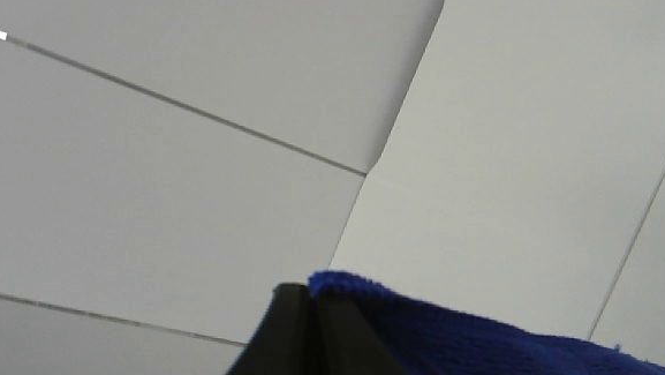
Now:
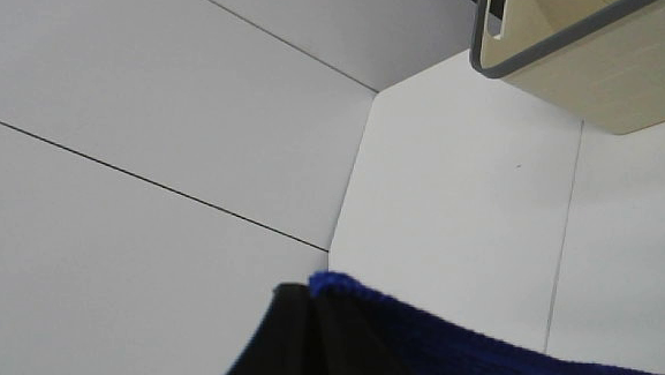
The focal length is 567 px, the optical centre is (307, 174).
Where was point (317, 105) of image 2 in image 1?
out of view
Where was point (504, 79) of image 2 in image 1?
out of view
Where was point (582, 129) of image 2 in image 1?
out of view
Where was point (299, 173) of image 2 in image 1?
out of view
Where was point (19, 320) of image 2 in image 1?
[131, 22]
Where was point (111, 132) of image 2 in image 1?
out of view
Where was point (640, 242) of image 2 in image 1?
out of view
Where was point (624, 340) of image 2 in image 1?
out of view
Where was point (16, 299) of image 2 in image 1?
[127, 0]
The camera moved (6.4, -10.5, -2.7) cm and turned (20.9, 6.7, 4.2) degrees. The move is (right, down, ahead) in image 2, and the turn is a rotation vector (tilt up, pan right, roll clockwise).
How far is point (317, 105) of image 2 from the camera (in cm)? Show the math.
Same point in image 1: out of view, so can't triangulate
Depth ≈ 116.9 cm
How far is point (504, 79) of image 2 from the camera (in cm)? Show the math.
Same point in image 1: out of view, so can't triangulate
Depth ≈ 61.0 cm
